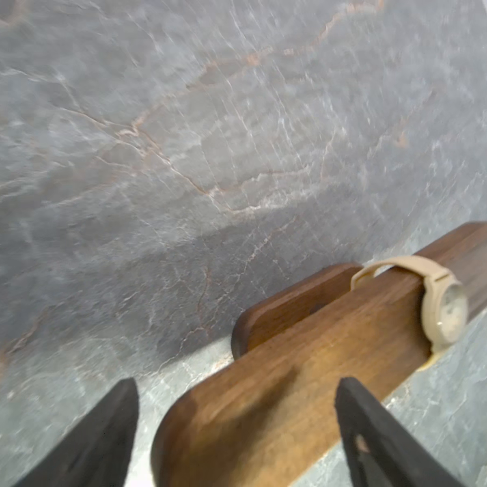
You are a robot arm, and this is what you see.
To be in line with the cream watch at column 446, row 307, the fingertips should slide 11.0 cm to the right.
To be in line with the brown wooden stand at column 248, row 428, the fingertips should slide 0.6 cm to the right.
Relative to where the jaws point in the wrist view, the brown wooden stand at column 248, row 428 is 1.5 cm down.
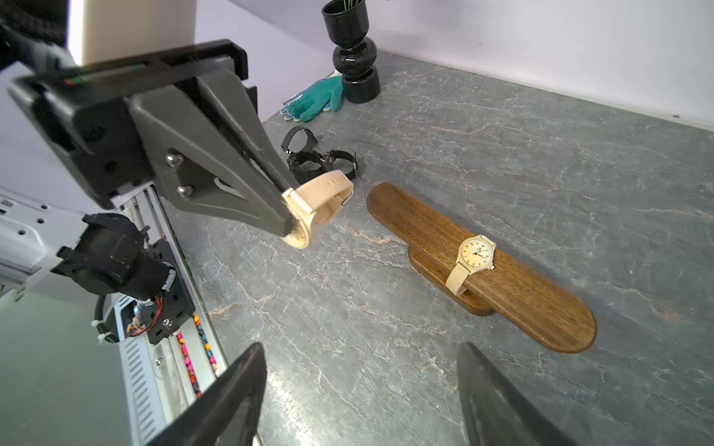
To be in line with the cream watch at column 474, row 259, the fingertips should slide 11.2 cm to the right.
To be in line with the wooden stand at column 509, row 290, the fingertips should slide 13.8 cm to the right.
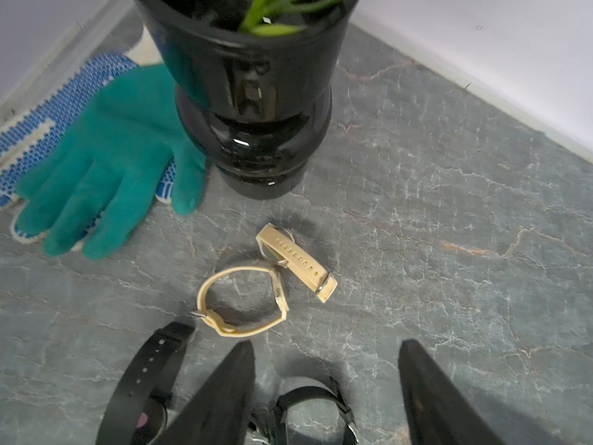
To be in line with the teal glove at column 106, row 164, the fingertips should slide 18.1 cm to the left.
